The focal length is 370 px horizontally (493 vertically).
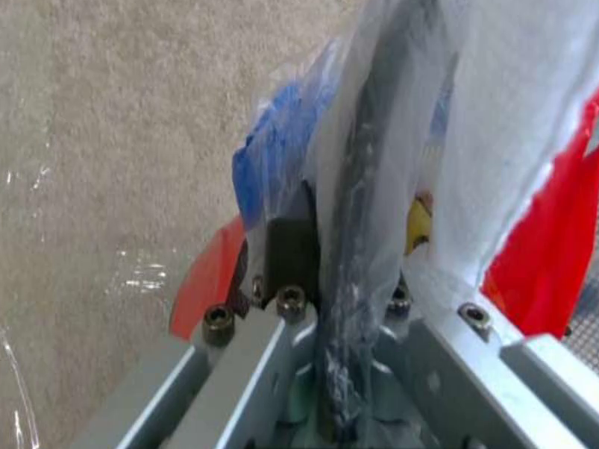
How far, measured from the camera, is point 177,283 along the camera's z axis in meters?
0.393

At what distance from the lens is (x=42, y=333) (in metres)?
0.306

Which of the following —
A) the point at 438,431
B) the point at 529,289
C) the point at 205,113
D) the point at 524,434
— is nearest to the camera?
the point at 524,434

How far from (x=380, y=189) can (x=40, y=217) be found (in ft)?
1.135

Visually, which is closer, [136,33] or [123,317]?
[123,317]

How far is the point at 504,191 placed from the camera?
0.093 meters

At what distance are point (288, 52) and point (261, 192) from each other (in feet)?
1.703

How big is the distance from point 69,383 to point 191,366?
0.302m

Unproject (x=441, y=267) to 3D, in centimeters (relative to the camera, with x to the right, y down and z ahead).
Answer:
(4.3, 1.0, 11.2)

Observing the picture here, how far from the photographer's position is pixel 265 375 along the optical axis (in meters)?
0.076

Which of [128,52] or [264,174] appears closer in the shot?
[264,174]

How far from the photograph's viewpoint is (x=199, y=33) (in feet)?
1.620

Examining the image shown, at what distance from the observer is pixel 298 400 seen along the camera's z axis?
0.093 metres

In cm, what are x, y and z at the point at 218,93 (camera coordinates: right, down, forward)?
(-11.0, -13.4, 49.0)

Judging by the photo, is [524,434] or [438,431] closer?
[524,434]

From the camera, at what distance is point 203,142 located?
0.455 meters

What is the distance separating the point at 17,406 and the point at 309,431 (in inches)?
12.09

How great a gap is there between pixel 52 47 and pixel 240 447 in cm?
42.1

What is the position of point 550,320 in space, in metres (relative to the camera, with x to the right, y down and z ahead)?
(0.109, 0.031, 0.163)

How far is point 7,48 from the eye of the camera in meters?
0.336

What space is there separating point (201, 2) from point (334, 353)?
0.515 m

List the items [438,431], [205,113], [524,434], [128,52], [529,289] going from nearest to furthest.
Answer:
1. [524,434]
2. [438,431]
3. [529,289]
4. [128,52]
5. [205,113]

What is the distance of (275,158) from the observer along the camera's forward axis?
130 mm
